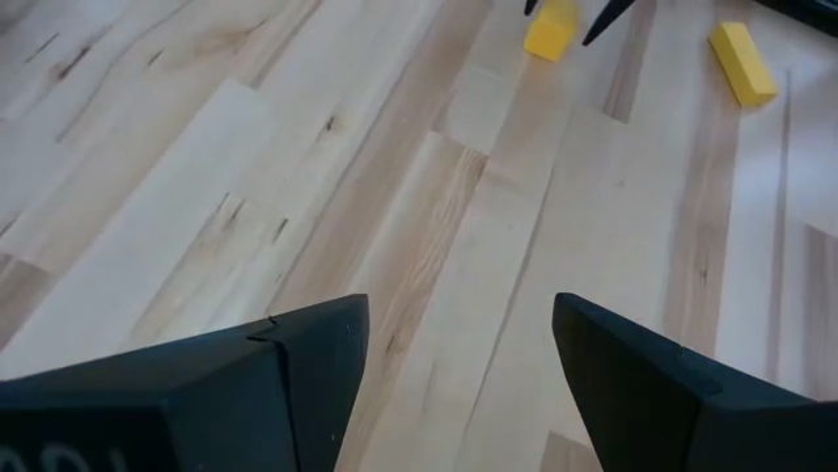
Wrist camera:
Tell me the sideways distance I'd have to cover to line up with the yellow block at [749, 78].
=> right: 0.254 m
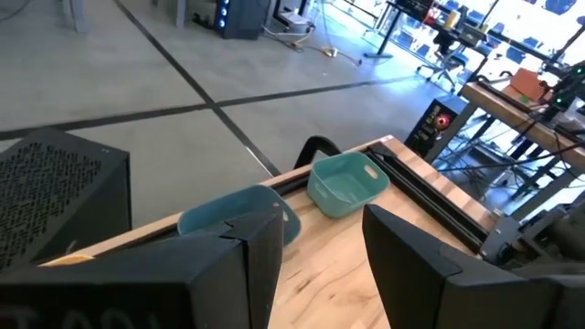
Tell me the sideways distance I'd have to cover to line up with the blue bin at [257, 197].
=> left: 0.071 m
